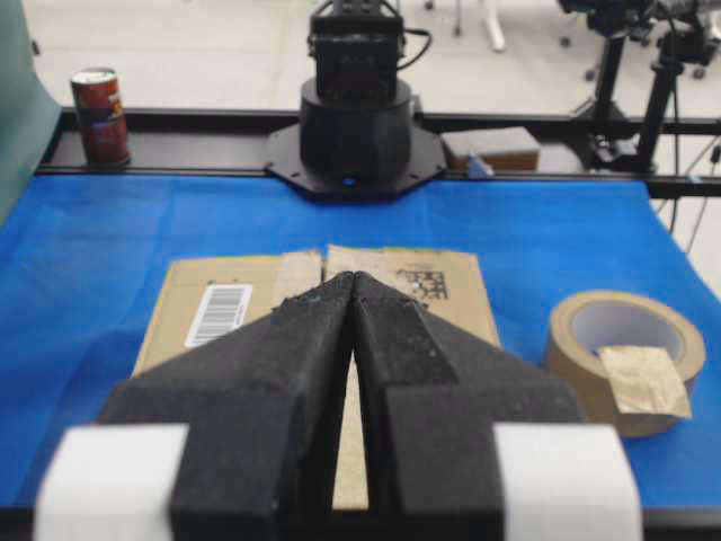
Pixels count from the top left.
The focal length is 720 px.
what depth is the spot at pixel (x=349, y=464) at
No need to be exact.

30 cm

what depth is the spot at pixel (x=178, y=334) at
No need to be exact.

38 cm

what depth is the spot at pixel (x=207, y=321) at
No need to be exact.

39 cm

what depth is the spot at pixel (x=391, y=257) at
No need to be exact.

45 cm

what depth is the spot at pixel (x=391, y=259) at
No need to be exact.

45 cm

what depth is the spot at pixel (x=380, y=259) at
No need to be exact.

45 cm

